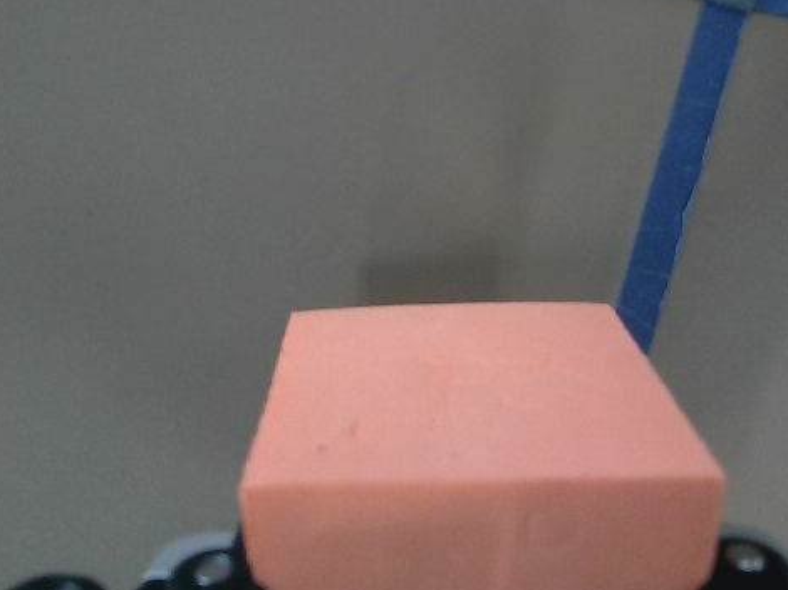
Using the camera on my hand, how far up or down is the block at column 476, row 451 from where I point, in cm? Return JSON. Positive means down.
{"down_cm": -2.9}
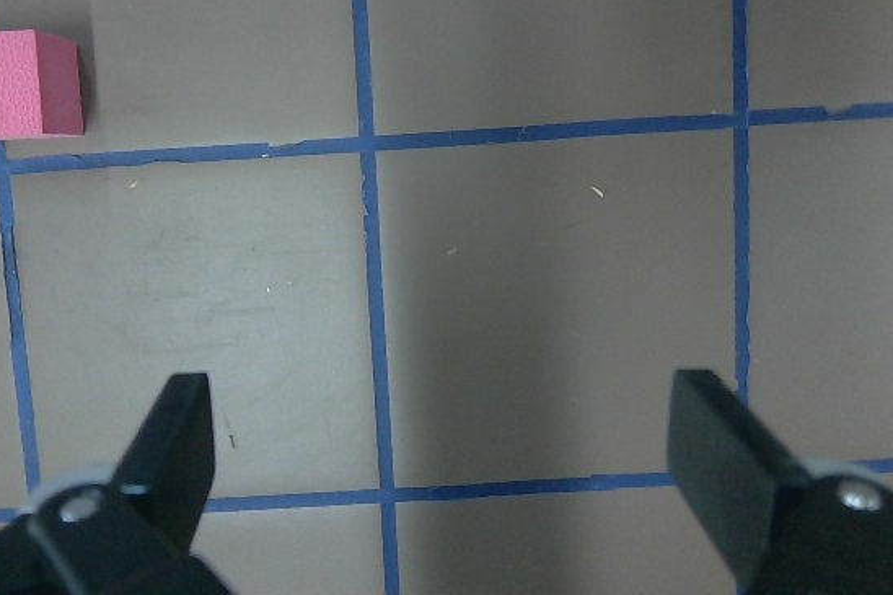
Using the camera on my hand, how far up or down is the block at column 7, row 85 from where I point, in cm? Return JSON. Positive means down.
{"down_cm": -4.6}
